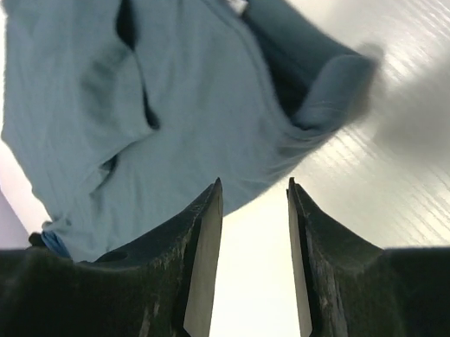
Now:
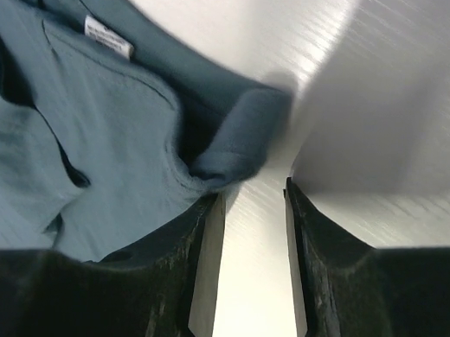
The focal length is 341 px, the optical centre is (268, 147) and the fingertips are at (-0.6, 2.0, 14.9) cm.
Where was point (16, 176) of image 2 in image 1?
[98, 108]
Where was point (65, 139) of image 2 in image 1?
[152, 82]
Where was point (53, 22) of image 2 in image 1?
out of view
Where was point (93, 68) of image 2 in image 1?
[208, 16]
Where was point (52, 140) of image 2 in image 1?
[138, 82]
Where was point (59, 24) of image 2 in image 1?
out of view
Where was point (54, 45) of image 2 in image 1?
out of view
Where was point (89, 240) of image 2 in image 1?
[136, 186]
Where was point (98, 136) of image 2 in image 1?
[188, 80]
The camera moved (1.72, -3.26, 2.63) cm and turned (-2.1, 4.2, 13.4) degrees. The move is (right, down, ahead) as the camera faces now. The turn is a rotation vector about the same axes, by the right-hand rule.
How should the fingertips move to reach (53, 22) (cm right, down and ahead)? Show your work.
In image 1: out of view, so can't triangulate
Depth by eye: about 15.8 cm
Right of the camera: about -10.2 cm
Down from the camera: about -5.9 cm
From the fingertips = (right, down, depth) - fingertips = (-10.2, -5.9, 15.8) - (-0.6, 2.0, 14.9) = (-9.6, -7.9, 0.9) cm
Would closing now pinch that exact spot? no
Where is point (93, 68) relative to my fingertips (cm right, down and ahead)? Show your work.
In image 1: (208, 16)
Lens distortion: small
Without the rotation = (208, 16) rotated by (2.1, -4.2, -13.4) degrees = (150, 20)
Disparity in x = 150 - 93 = 57 px
Pixels from centre = 150 - 268 = -118 px
Depth = (focal length * move right - pixels from centre * move ahead) / disparity = (341 * 1.72 - (-118) * 2.63) / 57 = (586.52 - (-310.34)) / 57 = 896.86 / 57 = 15.7 cm
Right of the camera: about -8.2 cm
Down from the camera: about -3.7 cm
From the fingertips = (right, down, depth) - fingertips = (-8.2, -3.7, 15.7) - (-0.6, 2.0, 14.9) = (-7.6, -5.7, 0.8) cm
Would closing now pinch that exact spot? no
